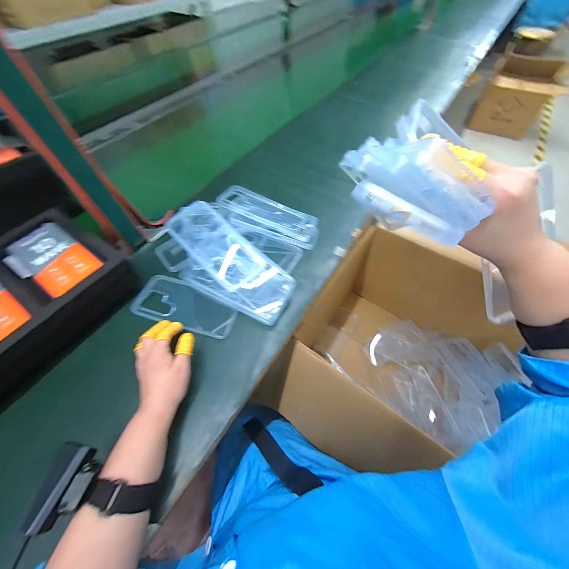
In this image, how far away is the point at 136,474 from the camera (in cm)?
26.4

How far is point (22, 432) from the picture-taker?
335 mm

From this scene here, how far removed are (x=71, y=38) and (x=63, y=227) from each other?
185.8 centimetres

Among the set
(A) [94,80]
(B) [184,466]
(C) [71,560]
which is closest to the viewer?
(C) [71,560]

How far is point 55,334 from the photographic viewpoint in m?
0.344

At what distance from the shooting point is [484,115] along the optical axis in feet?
6.616

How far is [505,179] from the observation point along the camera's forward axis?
189 mm

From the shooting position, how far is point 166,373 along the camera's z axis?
31.5 centimetres

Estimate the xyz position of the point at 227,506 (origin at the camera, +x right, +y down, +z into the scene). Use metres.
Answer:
(-0.092, 0.361, 0.390)

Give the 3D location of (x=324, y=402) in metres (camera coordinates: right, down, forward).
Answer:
(0.076, 0.225, 0.455)

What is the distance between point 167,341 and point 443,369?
0.692 metres

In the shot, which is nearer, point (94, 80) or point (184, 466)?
point (184, 466)

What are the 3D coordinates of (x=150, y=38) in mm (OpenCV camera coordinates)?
(-928, -1708, 1660)

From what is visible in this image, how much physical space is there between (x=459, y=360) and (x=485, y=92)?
8.122ft

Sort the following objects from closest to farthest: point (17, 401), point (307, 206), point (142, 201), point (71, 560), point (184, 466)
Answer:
1. point (71, 560)
2. point (184, 466)
3. point (17, 401)
4. point (307, 206)
5. point (142, 201)

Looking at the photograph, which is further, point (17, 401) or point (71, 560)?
point (17, 401)

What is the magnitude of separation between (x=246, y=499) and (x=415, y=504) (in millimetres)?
295

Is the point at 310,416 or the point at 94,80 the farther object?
the point at 94,80

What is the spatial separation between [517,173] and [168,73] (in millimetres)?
2568

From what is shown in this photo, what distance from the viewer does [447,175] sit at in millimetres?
183

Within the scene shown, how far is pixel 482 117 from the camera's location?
2030mm

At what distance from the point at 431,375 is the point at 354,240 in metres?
0.436

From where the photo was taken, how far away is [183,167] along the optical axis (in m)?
1.114
